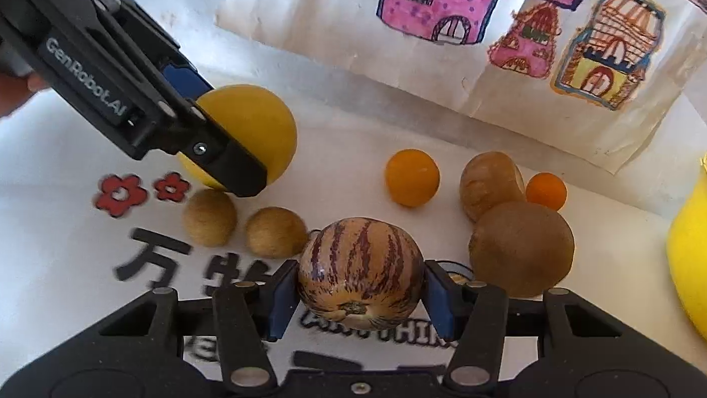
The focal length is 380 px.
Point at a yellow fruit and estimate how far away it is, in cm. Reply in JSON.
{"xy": [251, 114], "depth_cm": 16.7}
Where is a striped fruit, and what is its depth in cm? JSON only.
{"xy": [360, 270], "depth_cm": 12.1}
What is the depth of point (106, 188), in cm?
17.5
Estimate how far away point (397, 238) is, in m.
0.132
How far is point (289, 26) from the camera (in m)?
0.230
